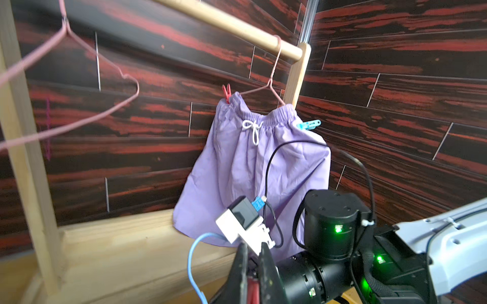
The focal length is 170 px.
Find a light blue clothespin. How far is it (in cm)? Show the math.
Location: (309, 125)
Edges: (298, 127), (321, 123)
Span in the image = √((321 - 298)² + (127 - 123)²) = 23 px
Physical span ≈ 5.3 cm
Distance from the camera = focal length · physical span / span in the image = 170 · 5.3 / 23 = 39.2 cm
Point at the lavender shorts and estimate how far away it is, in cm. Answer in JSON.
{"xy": [250, 171], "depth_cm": 44.2}
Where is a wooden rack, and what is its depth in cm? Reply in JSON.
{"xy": [237, 23], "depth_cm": 34.1}
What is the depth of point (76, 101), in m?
0.383
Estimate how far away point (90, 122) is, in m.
0.408
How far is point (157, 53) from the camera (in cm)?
44.5
